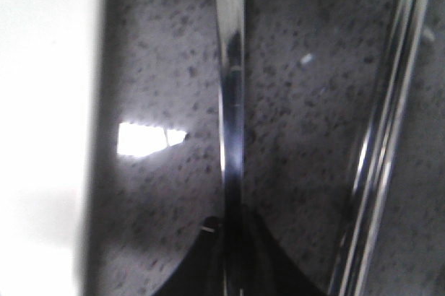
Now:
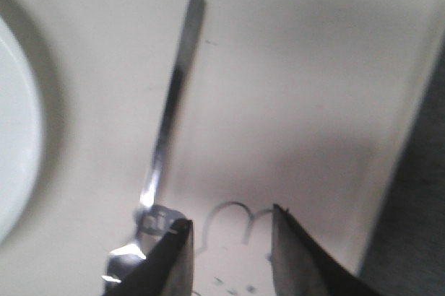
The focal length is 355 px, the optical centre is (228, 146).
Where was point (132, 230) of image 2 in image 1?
out of view
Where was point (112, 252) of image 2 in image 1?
out of view
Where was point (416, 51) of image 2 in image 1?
out of view
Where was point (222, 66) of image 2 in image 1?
out of view
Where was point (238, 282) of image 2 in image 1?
out of view
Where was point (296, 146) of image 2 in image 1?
out of view
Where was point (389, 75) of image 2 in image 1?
out of view
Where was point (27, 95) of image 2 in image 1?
out of view
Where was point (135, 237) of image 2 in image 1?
out of view
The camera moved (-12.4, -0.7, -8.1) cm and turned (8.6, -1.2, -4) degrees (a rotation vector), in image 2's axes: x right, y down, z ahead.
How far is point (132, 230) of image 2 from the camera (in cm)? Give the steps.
Match in image 1: out of view, so can't triangulate
Estimated depth ≈ 20.4 cm
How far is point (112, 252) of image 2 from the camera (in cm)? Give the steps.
Match in image 1: out of view, so can't triangulate
Estimated depth ≈ 20.6 cm
